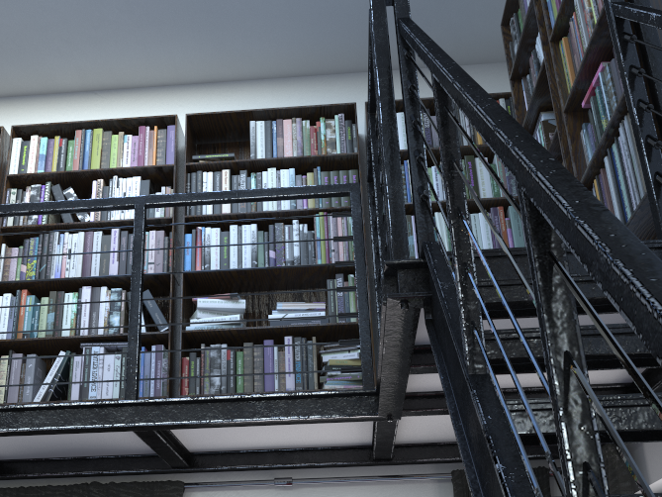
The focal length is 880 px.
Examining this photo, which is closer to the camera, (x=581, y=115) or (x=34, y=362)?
(x=581, y=115)

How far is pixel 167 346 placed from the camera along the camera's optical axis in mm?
4060

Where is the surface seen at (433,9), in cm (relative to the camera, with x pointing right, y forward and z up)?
(50, 433, 117)

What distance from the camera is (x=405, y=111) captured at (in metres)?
2.24

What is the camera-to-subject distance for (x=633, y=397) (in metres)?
1.40

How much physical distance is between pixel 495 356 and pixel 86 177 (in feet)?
10.2

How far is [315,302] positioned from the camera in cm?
423

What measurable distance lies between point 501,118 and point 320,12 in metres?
3.35

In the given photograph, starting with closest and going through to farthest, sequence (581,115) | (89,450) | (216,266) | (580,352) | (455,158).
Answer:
1. (580,352)
2. (455,158)
3. (581,115)
4. (89,450)
5. (216,266)

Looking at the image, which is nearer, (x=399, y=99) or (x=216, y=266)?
(x=216, y=266)

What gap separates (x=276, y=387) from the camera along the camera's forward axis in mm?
3804

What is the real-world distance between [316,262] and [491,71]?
1.55m

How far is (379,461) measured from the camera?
384 cm

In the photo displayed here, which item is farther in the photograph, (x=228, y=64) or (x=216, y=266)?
(x=228, y=64)

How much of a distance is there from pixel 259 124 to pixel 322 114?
32cm

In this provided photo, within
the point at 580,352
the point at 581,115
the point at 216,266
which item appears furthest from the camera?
the point at 216,266

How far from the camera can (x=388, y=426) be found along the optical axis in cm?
325

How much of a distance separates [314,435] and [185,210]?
1.25 m

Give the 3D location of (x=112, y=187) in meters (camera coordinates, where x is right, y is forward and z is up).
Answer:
(-1.07, 4.22, 0.30)

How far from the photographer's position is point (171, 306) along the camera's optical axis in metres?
3.95

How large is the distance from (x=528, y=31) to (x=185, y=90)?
2048mm

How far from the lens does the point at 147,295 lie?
3.99 m

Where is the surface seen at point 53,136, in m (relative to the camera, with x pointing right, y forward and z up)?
(-1.44, 4.46, 0.58)
